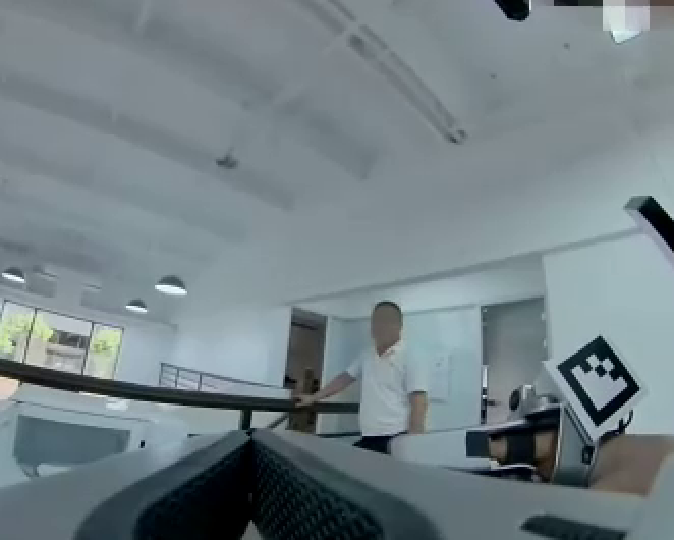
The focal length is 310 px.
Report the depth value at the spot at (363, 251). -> 349.6 cm
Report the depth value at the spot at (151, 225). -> 475.9 cm
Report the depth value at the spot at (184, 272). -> 612.5 cm
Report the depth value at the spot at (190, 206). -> 457.9 cm
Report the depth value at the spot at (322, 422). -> 510.4 cm
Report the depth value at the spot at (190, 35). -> 202.1 cm
